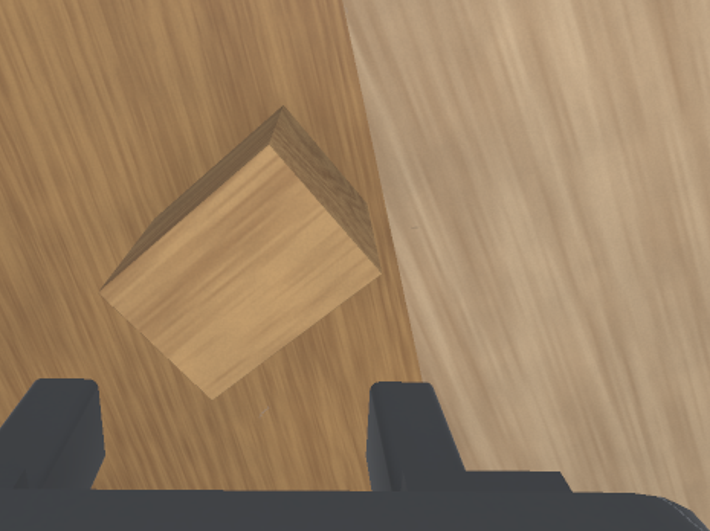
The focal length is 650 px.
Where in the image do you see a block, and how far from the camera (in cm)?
(248, 257), 18.0 cm

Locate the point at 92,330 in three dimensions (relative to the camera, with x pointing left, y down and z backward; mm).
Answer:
(108, 27, -262)

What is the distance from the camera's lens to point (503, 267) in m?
0.260

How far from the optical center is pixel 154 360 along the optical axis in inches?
10.56

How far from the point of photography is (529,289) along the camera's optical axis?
0.264 m

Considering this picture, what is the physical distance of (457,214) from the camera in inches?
9.86

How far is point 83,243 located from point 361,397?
0.130m

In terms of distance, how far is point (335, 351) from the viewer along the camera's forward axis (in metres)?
0.270

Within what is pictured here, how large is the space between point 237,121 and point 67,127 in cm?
6.2

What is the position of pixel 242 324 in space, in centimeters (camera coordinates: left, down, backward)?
(3.3, 1.7, -18.7)

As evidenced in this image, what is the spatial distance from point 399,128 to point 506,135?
0.126ft

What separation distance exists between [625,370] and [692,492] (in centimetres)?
7.6

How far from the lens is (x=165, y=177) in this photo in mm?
239

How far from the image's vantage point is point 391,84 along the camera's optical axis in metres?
0.231

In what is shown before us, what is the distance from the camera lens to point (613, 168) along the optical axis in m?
0.247
